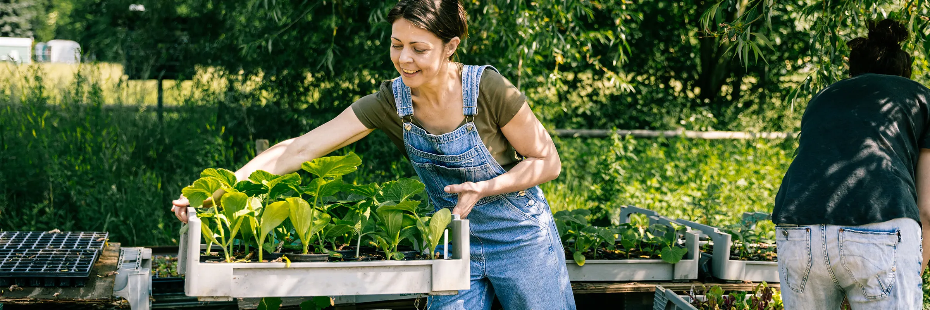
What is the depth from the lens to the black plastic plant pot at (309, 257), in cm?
169.4
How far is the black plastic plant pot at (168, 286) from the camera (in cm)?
319.1
